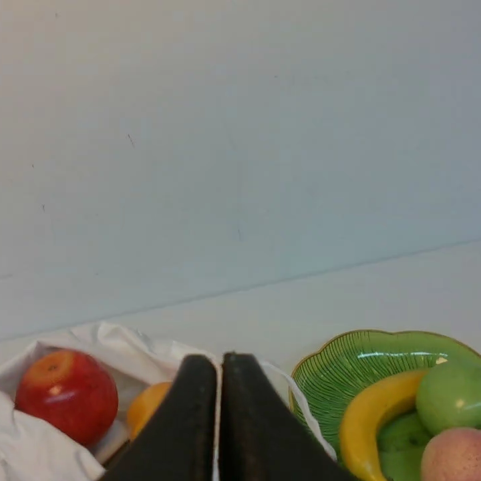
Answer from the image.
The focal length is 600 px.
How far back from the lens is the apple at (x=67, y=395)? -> 46.2 cm
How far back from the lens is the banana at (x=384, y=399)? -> 57.5 cm
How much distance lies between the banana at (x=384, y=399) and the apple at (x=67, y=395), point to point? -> 29.9 cm
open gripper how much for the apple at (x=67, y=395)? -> 8.0 cm
